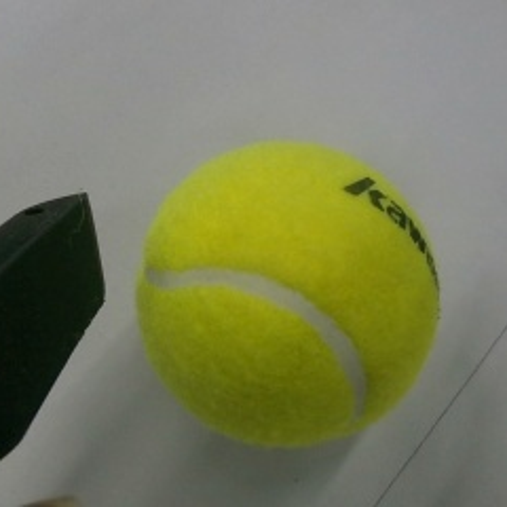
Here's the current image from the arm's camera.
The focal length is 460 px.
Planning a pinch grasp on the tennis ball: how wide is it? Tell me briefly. Looks like 5.7 centimeters.
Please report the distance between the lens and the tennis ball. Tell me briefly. Looks like 7.3 centimeters.
